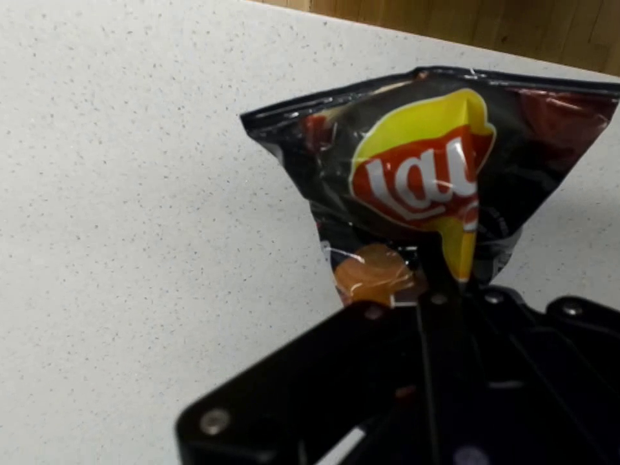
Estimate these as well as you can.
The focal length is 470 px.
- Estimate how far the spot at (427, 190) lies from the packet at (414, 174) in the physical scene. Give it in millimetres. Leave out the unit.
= 6
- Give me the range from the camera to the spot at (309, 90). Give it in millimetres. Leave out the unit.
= 385
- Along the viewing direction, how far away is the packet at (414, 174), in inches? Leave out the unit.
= 5.1
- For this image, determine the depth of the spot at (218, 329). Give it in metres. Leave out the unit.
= 0.470
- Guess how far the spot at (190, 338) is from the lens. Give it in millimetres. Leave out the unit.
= 476
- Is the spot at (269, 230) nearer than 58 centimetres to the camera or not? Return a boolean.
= True
